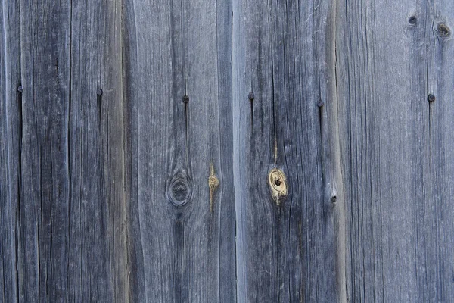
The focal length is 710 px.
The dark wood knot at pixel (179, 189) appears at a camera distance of 91.6 centimeters.
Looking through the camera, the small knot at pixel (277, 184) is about 91.0 centimeters away.
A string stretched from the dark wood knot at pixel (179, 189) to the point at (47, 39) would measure 25.8 centimeters.
